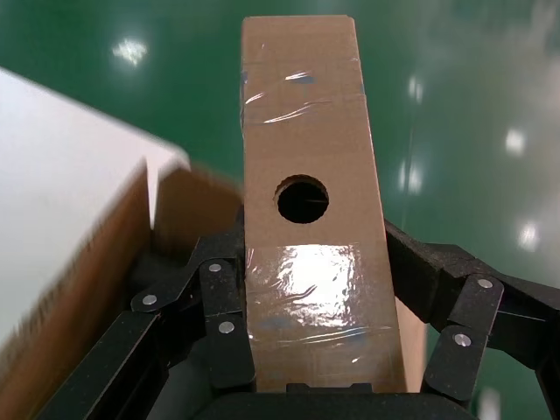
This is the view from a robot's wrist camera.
pixel (472, 300) camera depth:
97 mm
depth reading for pixel (81, 397):
73 mm
closest to lens, pixel (330, 277) or pixel (457, 324):
pixel (457, 324)
